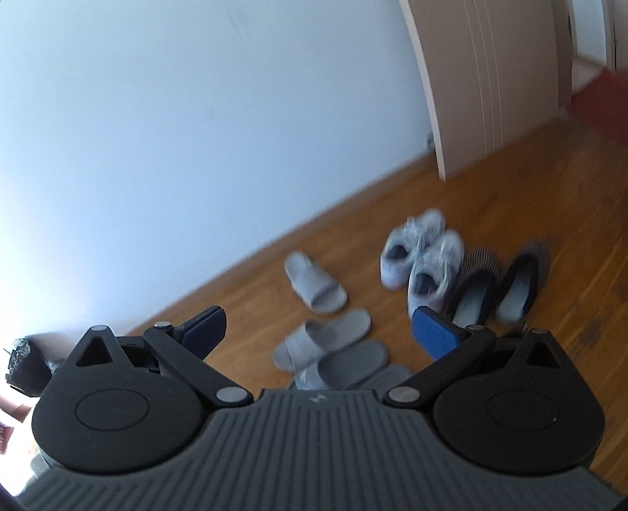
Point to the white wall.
(x=196, y=118)
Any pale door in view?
Yes
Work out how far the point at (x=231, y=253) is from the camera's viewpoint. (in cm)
Roughly 88.8 centimeters
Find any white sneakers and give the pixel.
(x=424, y=263)
